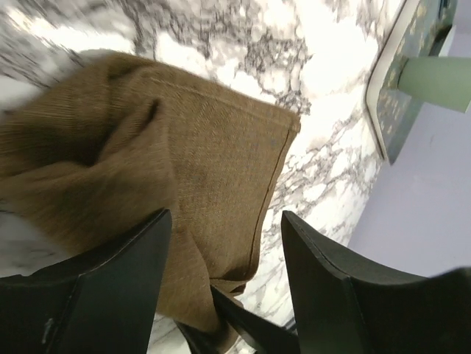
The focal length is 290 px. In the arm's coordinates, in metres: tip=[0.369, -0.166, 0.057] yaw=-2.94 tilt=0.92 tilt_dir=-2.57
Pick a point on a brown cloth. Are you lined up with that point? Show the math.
Brown cloth: pixel (136, 136)
Where the gripper would land if it went straight down: (178, 190)
Gap right in the picture ≈ -0.022 m
Gap up in the picture ≈ 0.045 m
Picture right, in the arm's axes = (cos(yaw), sin(yaw)) = (cos(-2.94), sin(-2.94)) = (-0.980, -0.200)
Picture up, in the arm's axes = (-sin(yaw), cos(yaw)) = (0.200, -0.980)
Move = gap right · picture right + gap up · picture up = -0.022 · (-0.980, -0.200) + 0.045 · (0.200, -0.980) = (0.031, -0.040) m
Target = tip + move = (0.369, -0.166) + (0.031, -0.040) = (0.400, -0.206) m
Distance to move = √(0.031² + (-0.040)²) = 0.051 m
Lined up (within 0.02 m)? 0.051 ≥ 0.02, so no
